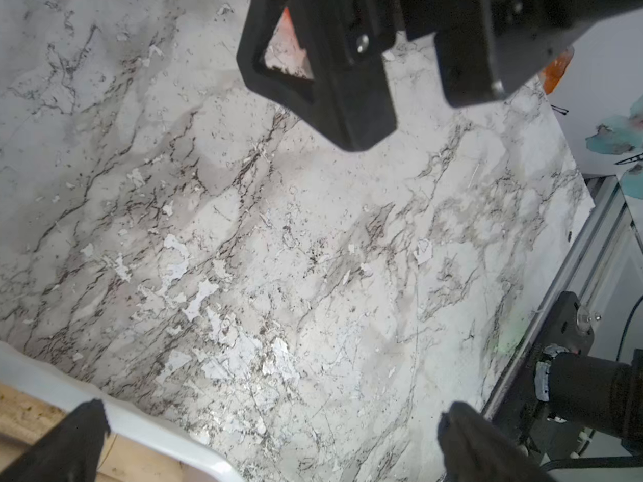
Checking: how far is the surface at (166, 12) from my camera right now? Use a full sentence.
The depth of the surface at (166, 12) is 20.8cm.
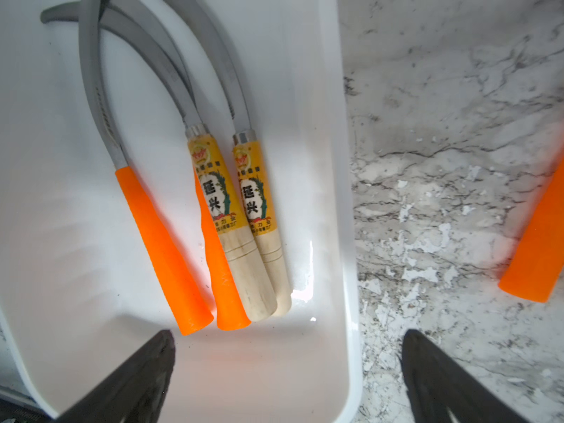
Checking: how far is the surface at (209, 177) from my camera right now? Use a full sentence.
The depth of the surface at (209, 177) is 16.1cm.
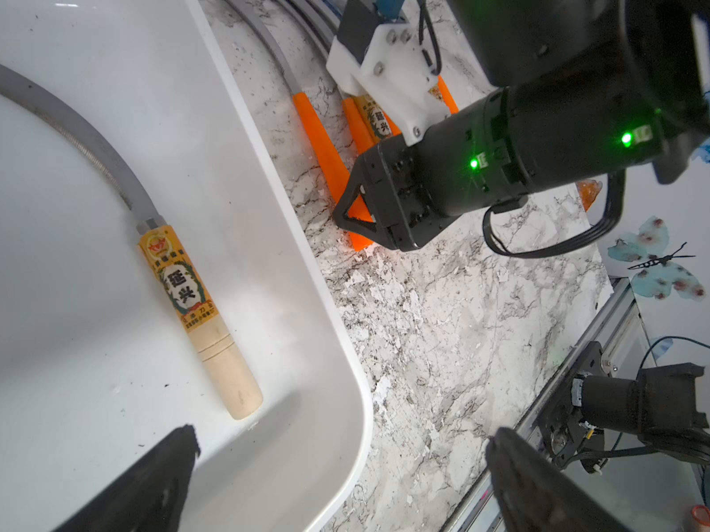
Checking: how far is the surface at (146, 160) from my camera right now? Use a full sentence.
The depth of the surface at (146, 160) is 20.0cm.
